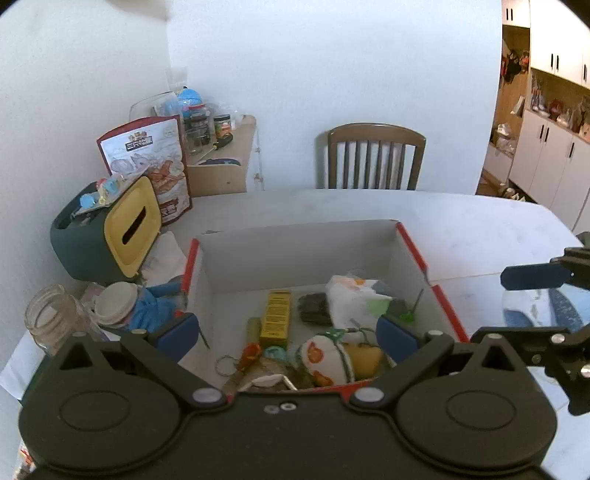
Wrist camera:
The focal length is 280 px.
Q: Estimate the depth separation of the surface at column 377, row 155 relative to the surface at column 106, row 59. Report lengths in millimetres.
A: roughly 676 mm
Q: how far away is the surface at column 260, row 153 from the camera in this shot
Report lengths in millimetres.
A: roughly 1208 mm
Q: Please compare the surface at column 391, row 108 and the surface at column 510, row 173 and say which is nearer to the camera.
A: the surface at column 391, row 108
Q: Tell me the distance from the viewpoint to the surface at column 340, row 114. Report lengths in millimetres.
A: roughly 1106 mm
